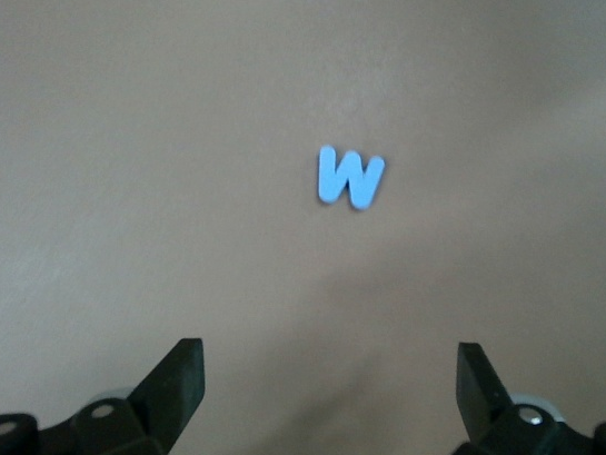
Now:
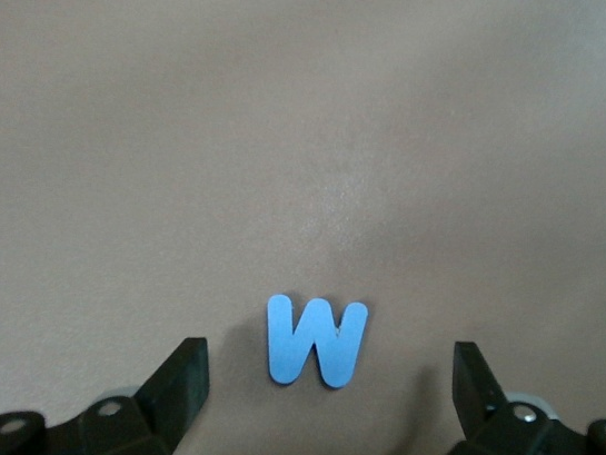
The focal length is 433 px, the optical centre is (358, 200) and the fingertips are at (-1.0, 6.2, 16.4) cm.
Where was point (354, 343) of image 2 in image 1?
[374, 183]
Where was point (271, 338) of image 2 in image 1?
[321, 173]
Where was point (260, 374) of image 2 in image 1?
[311, 197]
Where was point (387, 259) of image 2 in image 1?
[401, 131]
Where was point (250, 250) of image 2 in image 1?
[308, 116]
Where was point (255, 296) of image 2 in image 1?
[310, 146]
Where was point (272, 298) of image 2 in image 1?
[323, 148]
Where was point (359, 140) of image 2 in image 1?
[391, 46]
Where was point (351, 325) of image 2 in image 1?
[373, 171]
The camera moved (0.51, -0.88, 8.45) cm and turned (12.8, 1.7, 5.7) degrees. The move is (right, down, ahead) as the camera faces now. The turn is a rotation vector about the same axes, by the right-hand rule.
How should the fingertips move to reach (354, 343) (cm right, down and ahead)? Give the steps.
In image 1: (374, 183)
Lens distortion: small
Without the rotation = (374, 183) rotated by (-12.8, -1.7, -5.7) degrees = (364, 280)
Disparity in y = 280 − 343 = -63 px
Pixels from centre = 280 − 200 = 80 px
Depth = (focal length × move down − pixels from centre × move ahead) ÷ disparity = (433 × (-0.88) − 80 × 8.45) ÷ (-63) = (-381.04 − 676) ÷ (-63) = -1057.04 ÷ (-63) = 16.8 cm
Right of the camera = (x − centre x) × depth ÷ focal length = (354 − 358) × 16.8 ÷ 433 = -0.2 cm
Down from the camera = (y − centre y) × depth ÷ focal length = (343 − 200) × 16.8 ÷ 433 = 5.5 cm
Offset = (right, down, depth) − fingertips = (-0.2, 5.5, 16.8) − (-1.0, 6.2, 16.4) = (0.8, -0.7, 0.4) cm
Between the fingers? yes
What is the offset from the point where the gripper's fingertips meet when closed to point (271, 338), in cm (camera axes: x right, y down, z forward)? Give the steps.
In image 1: (321, 173)
Lens distortion: small
Without the rotation = (321, 173) rotated by (-12.8, -1.7, -5.7) degrees = (310, 275)
Disparity in y = 275 − 338 = -63 px
Pixels from centre = 275 − 200 = 75 px
Depth = (focal length × move down − pixels from centre × move ahead) ÷ disparity = (433 × (-0.88) − 75 × 8.45) ÷ (-63) = (-381.04 − 633.75) ÷ (-63) = -1014.79 ÷ (-63) = 16.1 cm
Right of the camera = (x − centre x) × depth ÷ focal length = (271 − 358) × 16.1 ÷ 433 = -3.2 cm
Down from the camera = (y − centre y) × depth ÷ focal length = (338 − 200) × 16.1 ÷ 433 = 5.1 cm
Offset = (right, down, depth) − fingertips = (-3.2, 5.1, 16.1) − (-1.0, 6.2, 16.4) = (-2.2, -1.1, -0.3) cm
Between the fingers? maybe
